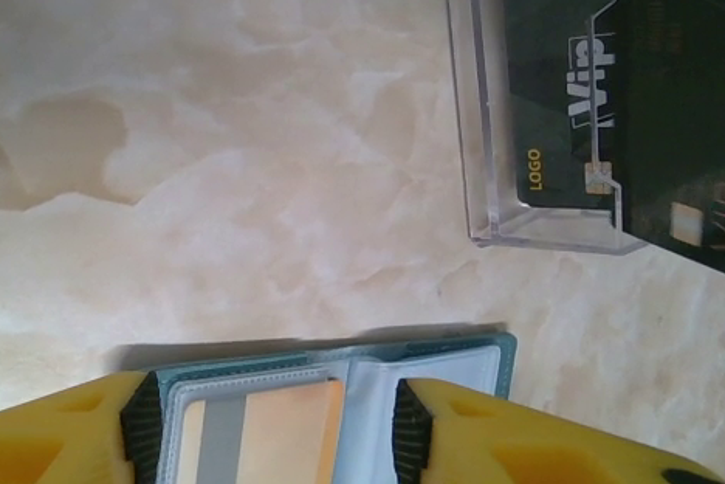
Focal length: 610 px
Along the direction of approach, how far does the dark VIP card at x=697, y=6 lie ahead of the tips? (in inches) around 3.8 in
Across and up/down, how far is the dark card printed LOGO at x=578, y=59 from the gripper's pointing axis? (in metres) 0.096 m to the right and 0.022 m up
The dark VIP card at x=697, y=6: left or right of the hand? right
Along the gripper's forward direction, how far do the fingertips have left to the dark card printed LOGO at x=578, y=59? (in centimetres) around 12.4 cm
